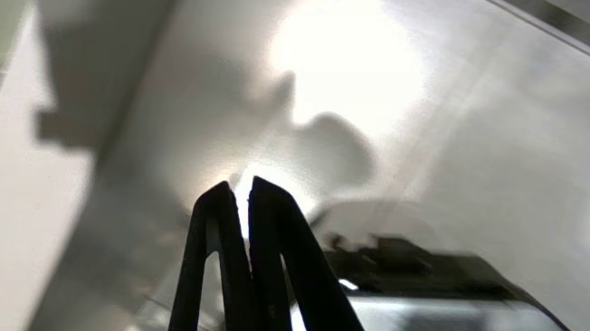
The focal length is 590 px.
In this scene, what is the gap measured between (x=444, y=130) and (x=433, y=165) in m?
0.05

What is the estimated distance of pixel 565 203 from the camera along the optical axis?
2.861 ft

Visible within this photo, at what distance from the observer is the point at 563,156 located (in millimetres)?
864

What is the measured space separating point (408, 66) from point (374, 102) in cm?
6.5

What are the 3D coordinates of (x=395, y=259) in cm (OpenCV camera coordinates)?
(13.3, 12.9, 82.4)

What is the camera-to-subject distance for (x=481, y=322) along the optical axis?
660 millimetres

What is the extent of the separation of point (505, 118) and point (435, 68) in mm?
117

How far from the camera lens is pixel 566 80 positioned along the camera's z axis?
850 millimetres

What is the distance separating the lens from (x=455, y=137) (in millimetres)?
869

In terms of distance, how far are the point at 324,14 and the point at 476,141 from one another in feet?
0.90

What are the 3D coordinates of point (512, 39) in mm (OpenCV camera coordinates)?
(279, -163, 847)

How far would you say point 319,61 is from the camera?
0.86 metres

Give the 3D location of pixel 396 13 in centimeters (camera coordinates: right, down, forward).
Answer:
(13.1, -20.3, 85.1)

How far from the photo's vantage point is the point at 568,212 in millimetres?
874

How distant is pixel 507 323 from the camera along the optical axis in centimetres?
65.8

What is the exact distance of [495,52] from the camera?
85.1cm

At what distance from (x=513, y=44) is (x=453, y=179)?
0.626 ft

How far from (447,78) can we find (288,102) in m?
0.22
